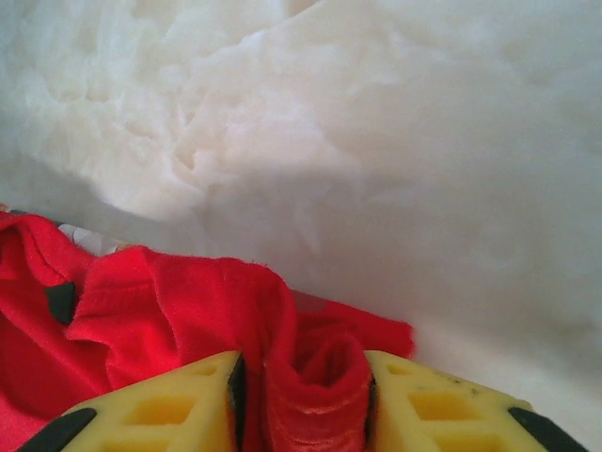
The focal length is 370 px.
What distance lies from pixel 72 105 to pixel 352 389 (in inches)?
8.41

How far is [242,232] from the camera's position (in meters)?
0.15

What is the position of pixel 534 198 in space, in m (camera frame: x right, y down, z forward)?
(0.068, -0.009, 0.107)

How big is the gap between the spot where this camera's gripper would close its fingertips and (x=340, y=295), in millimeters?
45

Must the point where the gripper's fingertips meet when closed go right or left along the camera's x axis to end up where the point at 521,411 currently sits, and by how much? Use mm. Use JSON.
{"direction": "right", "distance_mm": 37}

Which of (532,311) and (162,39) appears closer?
(532,311)

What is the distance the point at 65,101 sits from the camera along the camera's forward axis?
0.673ft

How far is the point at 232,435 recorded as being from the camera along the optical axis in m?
0.08

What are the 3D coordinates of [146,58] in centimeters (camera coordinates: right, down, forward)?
(-7.5, -8.2, 17.7)

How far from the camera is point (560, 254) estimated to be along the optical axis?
0.10 meters

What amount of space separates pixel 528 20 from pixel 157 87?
0.15 m

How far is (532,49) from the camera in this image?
0.351 feet

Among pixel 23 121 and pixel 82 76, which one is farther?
pixel 23 121

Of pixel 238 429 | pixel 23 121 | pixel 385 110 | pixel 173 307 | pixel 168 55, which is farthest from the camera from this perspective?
pixel 23 121

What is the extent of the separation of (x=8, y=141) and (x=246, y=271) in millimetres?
222

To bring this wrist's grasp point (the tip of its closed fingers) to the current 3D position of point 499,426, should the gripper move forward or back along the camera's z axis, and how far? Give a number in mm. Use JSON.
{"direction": "back", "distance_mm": 35}

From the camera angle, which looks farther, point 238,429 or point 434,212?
point 434,212

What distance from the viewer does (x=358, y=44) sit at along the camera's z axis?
0.13 m

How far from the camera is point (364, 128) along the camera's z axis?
0.425 feet

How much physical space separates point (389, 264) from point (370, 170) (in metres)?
0.03

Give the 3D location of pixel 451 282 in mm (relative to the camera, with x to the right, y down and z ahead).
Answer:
(48, 17, 118)

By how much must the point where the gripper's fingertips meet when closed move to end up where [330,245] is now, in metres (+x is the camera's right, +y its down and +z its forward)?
(0.010, -0.030, 0.042)

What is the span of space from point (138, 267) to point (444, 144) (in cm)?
11.1

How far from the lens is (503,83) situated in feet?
0.36

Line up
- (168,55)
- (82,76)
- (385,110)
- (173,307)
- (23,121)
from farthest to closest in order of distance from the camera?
(23,121), (82,76), (168,55), (385,110), (173,307)

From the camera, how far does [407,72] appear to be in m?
0.12

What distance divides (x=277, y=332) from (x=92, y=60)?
18.6 cm
